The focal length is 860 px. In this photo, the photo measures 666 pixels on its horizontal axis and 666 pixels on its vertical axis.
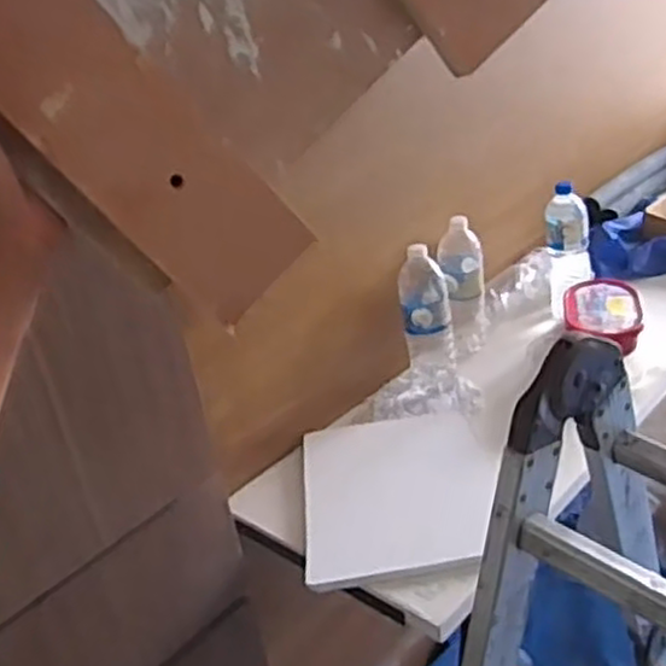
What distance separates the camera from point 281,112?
43.7 cm

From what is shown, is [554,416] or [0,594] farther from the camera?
[0,594]

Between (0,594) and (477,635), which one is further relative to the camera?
(0,594)

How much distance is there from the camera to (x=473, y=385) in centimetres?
140.9

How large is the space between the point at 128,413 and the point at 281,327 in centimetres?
35.6

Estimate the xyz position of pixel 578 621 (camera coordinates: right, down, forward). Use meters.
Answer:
(0.535, 0.625, 1.833)

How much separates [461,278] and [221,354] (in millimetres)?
474

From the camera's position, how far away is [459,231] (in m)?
1.47

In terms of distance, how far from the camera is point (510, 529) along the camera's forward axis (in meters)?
0.75

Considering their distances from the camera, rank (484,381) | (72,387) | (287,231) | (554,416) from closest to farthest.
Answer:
(287,231)
(554,416)
(72,387)
(484,381)

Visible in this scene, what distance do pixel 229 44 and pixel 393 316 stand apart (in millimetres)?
1054

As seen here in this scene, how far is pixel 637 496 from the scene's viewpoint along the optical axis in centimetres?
91.1

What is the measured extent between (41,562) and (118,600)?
131 millimetres

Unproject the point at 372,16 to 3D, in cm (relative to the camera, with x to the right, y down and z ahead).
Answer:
(2.1, -16.4, 44.2)

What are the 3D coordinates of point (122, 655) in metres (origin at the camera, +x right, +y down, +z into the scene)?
(-0.247, 0.387, 1.080)

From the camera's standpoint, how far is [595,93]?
5.895 ft

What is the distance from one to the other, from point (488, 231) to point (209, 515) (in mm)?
819

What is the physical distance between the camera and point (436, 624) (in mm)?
1025

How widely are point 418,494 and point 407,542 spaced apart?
10.4cm

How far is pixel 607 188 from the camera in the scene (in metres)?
1.86

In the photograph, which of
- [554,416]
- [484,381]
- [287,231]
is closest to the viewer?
[287,231]

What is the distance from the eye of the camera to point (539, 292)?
1.61 meters
